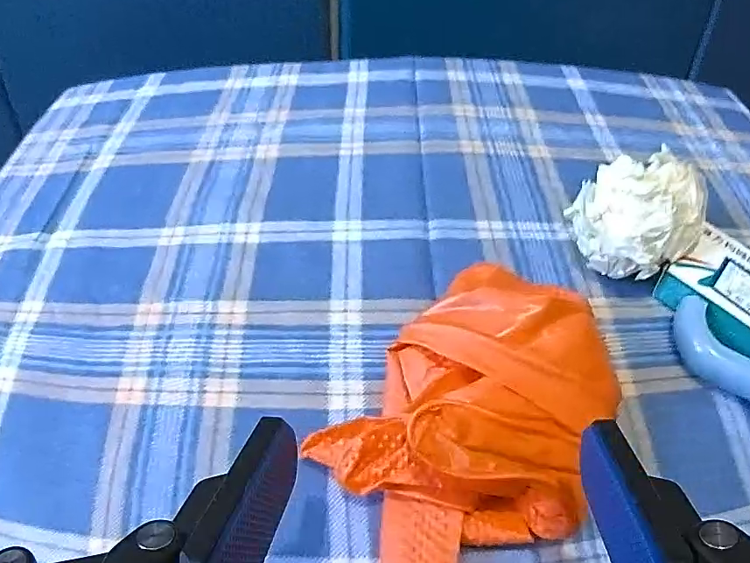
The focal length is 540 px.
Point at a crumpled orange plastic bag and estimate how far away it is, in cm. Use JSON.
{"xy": [500, 388], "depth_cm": 15.4}
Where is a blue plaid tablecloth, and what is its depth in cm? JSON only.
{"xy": [149, 257], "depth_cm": 22.5}
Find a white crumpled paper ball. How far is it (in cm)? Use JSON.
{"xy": [640, 212], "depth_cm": 20.7}
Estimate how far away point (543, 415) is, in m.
0.154
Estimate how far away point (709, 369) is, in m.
0.198
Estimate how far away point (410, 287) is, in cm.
22.6
